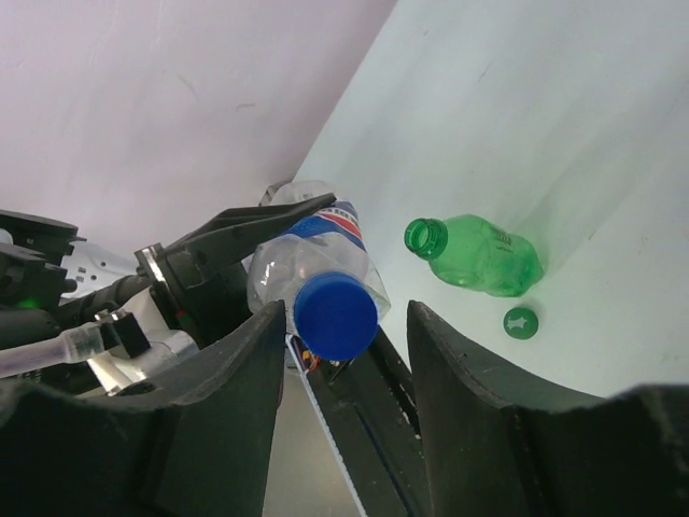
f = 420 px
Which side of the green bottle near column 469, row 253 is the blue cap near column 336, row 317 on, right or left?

Left.

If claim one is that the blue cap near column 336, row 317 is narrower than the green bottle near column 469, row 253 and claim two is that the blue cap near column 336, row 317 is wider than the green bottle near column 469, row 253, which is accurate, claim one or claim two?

Claim one.

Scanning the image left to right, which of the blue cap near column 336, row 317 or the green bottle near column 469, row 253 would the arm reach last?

The green bottle.

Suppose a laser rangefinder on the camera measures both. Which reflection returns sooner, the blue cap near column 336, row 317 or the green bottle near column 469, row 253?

The blue cap.

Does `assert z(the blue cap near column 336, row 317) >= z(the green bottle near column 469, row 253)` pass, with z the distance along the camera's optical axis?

No.

